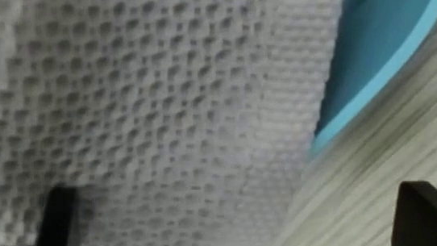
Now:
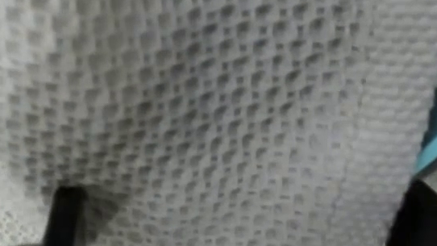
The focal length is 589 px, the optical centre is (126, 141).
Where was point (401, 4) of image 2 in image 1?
[300, 7]
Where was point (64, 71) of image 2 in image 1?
[4, 58]
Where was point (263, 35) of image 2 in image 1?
[179, 32]
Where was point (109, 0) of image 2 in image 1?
out of view
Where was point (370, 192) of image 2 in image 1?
[273, 177]
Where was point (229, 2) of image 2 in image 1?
out of view
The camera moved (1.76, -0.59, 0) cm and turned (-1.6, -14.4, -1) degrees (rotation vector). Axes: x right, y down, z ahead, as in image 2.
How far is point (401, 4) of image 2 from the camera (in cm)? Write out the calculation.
In image 1: (300, 7)
Lens distortion: small
Without the rotation = (300, 7) rotated by (1.6, 14.4, 1) degrees = (483, -23)
Parallax in x = 483 − 401 = 82 px
Pixels from centre = 483 − 126 = 357 px
Depth = (focal length × move right − pixels from centre × move ahead) ÷ parallax = (589 × 1.76 − 357 × 0) ÷ 82 = (1036.64 − 0) ÷ 82 = 1036.64 ÷ 82 = 12.6 cm
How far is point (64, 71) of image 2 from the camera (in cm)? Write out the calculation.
In image 1: (4, 58)
Lens distortion: small
Without the rotation = (4, 58) rotated by (1.6, 14.4, 1) degrees = (155, 42)
Parallax in x = 155 − 64 = 91 px
Pixels from centre = 155 − 126 = 29 px
Depth = (focal length × move right − pixels from centre × move ahead) ÷ parallax = (589 × 1.76 − 29 × 0) ÷ 91 = (1036.64 − 0) ÷ 91 = 1036.64 ÷ 91 = 11.4 cm
